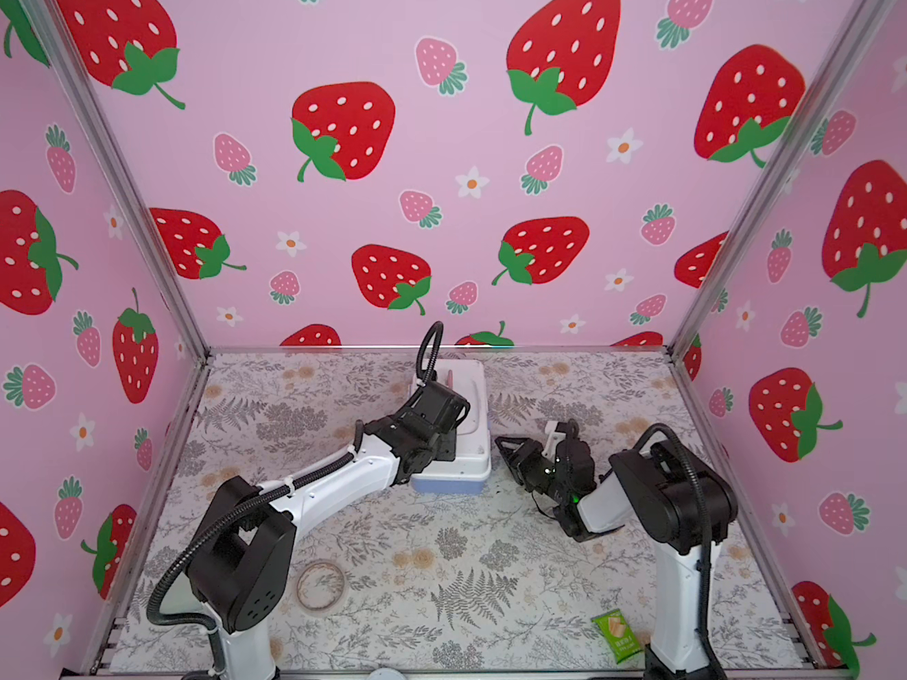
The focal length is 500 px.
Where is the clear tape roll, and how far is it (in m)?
(319, 584), 0.882 m
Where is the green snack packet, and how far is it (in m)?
(622, 644), 0.801 m
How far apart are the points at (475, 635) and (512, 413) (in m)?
0.481
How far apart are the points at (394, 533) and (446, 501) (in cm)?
12.1
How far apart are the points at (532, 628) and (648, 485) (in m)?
0.378
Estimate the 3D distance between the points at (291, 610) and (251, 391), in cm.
51.7
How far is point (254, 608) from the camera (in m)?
0.496
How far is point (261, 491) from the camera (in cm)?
50.5
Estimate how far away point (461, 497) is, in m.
0.986
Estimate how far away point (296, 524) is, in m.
0.479
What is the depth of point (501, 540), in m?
0.931
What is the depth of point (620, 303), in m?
1.175
